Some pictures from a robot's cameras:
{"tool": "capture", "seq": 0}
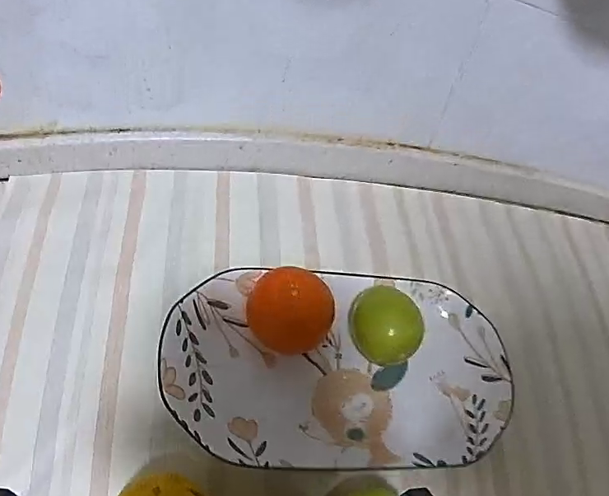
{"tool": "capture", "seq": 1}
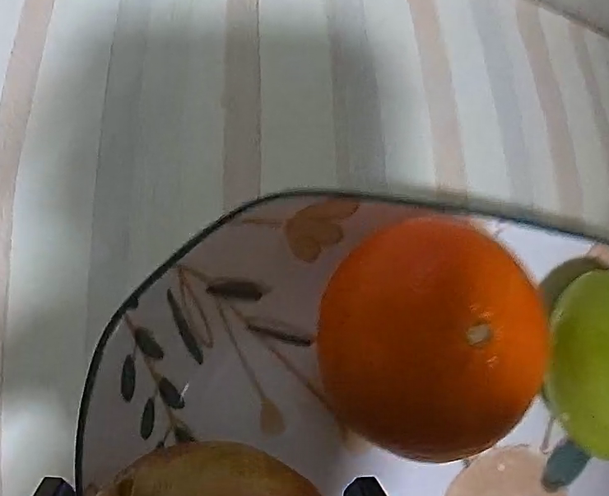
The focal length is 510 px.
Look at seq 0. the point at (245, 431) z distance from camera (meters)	0.331
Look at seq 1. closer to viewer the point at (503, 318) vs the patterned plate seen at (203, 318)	point at (503, 318)
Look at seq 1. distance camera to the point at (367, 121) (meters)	0.184
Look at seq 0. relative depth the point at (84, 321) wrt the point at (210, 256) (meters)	-0.062
